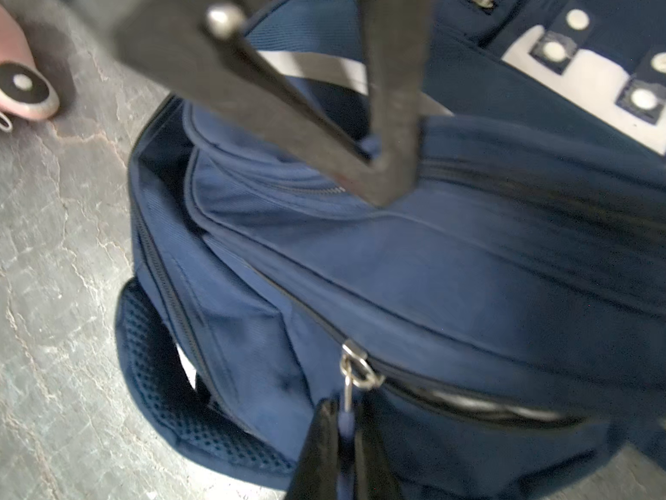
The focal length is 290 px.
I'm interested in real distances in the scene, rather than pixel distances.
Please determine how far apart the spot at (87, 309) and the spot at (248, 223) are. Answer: ~22.2 centimeters
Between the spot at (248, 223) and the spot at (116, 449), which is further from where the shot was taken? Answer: the spot at (116, 449)
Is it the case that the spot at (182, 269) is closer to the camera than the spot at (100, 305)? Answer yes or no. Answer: yes
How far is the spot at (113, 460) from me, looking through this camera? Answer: ~22.1 centimeters
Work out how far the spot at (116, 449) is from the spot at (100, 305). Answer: ~10.1 centimeters
